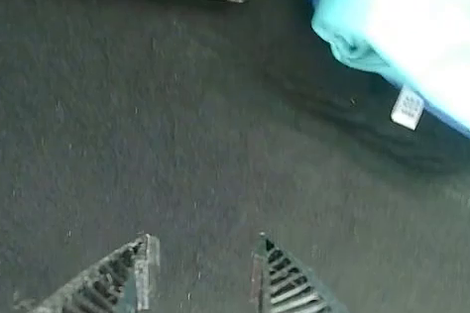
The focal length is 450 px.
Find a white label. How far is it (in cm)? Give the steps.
Position in the image: (406, 108)
Endpoints: (395, 103), (421, 114)
Size in the image = √((421 - 395)² + (114 - 103)²) = 28 px
Actual size ≈ 1.5 cm
Depth = focal length · actual size / size in the image = 450 · 1.5 / 28 = 24.1 cm
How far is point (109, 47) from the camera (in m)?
0.26
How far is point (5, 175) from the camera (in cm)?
26.2
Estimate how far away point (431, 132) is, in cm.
28.7
